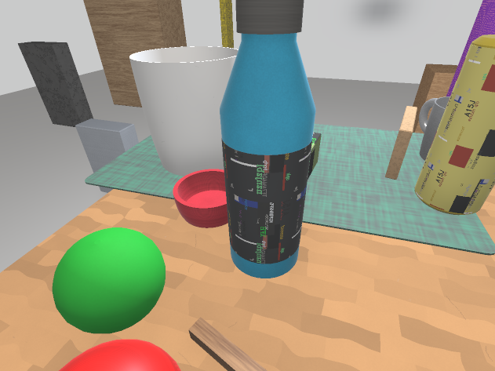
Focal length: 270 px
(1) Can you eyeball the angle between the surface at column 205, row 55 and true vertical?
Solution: 0°
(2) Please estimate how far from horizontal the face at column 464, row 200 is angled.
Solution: 90°
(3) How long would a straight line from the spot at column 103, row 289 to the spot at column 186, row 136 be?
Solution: 0.17 m
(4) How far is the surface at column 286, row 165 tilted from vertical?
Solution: 0°
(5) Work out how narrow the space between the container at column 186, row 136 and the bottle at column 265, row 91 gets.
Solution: 0.09 m
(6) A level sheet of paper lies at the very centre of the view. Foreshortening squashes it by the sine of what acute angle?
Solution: 33°
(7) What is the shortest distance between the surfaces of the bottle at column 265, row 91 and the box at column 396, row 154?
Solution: 0.14 m
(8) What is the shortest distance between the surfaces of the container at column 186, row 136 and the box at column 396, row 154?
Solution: 0.16 m
